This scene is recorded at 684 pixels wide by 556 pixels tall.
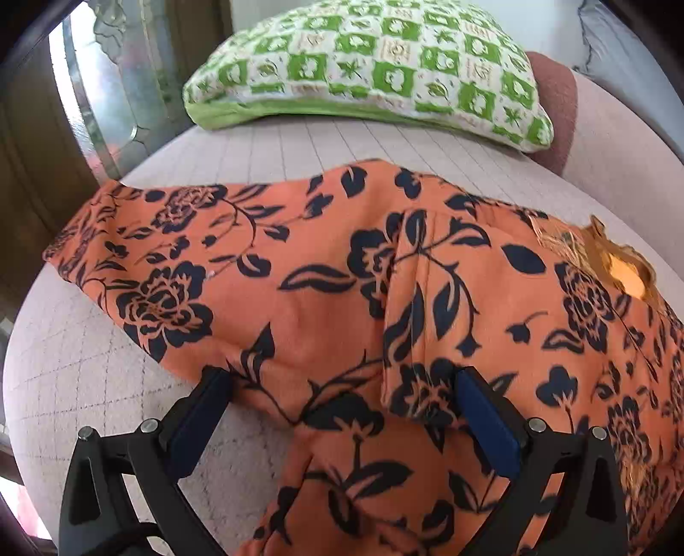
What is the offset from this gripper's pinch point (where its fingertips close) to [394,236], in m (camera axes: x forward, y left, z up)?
(0.009, -0.030, 0.066)

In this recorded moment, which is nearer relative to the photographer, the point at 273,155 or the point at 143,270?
the point at 143,270

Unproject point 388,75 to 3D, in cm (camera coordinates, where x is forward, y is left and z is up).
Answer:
(20.7, -5.2, 23.5)

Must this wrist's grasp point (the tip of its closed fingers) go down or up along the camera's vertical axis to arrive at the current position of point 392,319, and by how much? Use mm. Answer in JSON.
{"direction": "up", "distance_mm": 23}

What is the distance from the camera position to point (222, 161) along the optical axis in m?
0.245

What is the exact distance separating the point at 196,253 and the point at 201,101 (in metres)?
0.271

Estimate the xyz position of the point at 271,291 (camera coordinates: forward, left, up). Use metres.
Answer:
(0.125, 0.034, 0.001)

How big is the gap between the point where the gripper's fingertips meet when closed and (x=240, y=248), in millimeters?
88

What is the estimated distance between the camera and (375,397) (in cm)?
9.3

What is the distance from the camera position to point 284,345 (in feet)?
0.358

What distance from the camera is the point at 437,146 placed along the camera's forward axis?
0.255 m

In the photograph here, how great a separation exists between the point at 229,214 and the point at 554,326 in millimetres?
222

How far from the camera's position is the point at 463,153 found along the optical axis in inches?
9.78

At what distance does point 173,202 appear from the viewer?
0.195m

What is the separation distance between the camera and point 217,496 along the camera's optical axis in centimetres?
8.0

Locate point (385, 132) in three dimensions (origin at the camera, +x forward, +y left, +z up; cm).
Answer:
(26.9, -5.3, 19.3)

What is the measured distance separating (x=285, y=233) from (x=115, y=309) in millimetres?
119

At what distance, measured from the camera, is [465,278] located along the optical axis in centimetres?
12.3

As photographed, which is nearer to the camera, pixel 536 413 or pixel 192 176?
pixel 536 413

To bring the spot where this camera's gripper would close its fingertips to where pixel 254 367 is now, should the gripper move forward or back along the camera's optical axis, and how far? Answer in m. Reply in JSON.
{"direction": "back", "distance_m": 0.030}

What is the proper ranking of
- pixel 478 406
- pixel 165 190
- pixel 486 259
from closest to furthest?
pixel 478 406, pixel 486 259, pixel 165 190

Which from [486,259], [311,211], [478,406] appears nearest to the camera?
[478,406]

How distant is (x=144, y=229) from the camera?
174 millimetres

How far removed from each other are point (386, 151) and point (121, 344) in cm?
28.6

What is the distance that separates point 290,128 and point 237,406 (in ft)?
1.051

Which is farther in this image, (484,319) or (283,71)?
(283,71)

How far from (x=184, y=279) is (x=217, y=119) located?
0.937 feet
